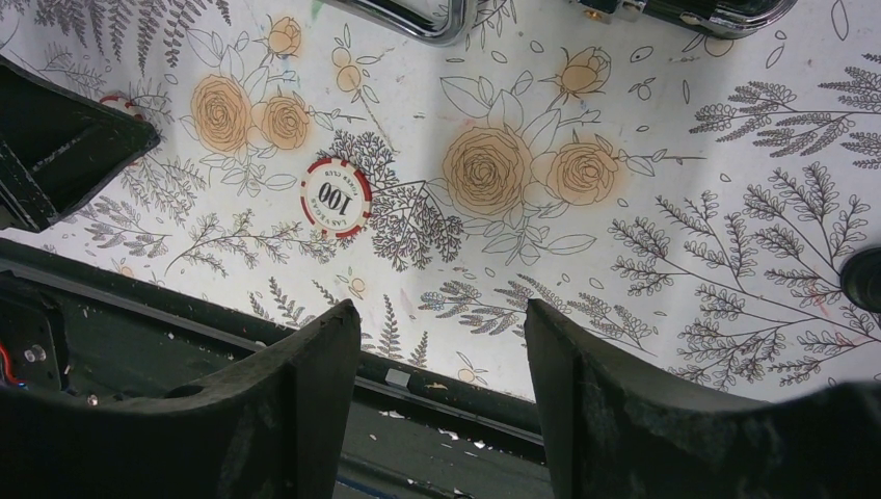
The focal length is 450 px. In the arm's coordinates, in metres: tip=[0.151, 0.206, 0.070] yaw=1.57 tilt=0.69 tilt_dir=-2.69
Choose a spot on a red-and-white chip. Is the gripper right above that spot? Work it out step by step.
Red-and-white chip: pixel (335, 187)
Going straight down, the gripper lands at: (492, 257)
Offset right in the image ≈ -0.080 m
Offset up in the image ≈ 0.031 m
Image right, in the arm's axes = (cos(yaw), sin(yaw)) = (cos(1.57), sin(1.57)) = (0.001, 1.000)
Image up, in the arm's axes = (-sin(yaw), cos(yaw)) = (-1.000, 0.001)
Move = offset right · image right + offset up · image up = -0.080 · (0.001, 1.000) + 0.031 · (-1.000, 0.001) = (-0.031, -0.080) m
Target = tip + move = (0.151, 0.206) + (-0.031, -0.080) = (0.120, 0.126) m
Distance to move = √((-0.031)² + (-0.080)²) = 0.086 m
Lined up (within 0.02 m)? 0.086 ≥ 0.02, so no
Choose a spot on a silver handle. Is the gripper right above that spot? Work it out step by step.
Silver handle: pixel (445, 31)
Going straight down, the gripper lands at: (492, 257)
Offset right in the image ≈ -0.018 m
Offset up in the image ≈ 0.096 m
Image right, in the arm's axes = (cos(yaw), sin(yaw)) = (cos(1.57), sin(1.57)) = (0.001, 1.000)
Image up, in the arm's axes = (-sin(yaw), cos(yaw)) = (-1.000, 0.001)
Move = offset right · image right + offset up · image up = -0.018 · (0.001, 1.000) + 0.096 · (-1.000, 0.001) = (-0.096, -0.018) m
Target = tip + move = (0.151, 0.206) + (-0.096, -0.018) = (0.055, 0.188) m
Distance to move = √((-0.096)² + (-0.018)²) = 0.098 m
Lined up (within 0.02 m)? 0.098 ≥ 0.02, so no
